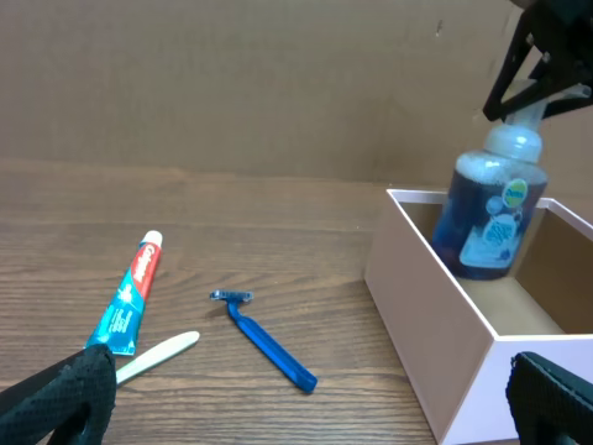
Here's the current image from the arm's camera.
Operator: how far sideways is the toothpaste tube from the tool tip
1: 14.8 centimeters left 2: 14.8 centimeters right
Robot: 1
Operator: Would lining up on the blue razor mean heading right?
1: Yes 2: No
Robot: 2
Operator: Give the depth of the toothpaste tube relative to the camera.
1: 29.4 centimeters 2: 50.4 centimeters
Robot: 1
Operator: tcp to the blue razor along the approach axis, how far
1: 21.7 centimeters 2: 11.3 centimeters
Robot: 1
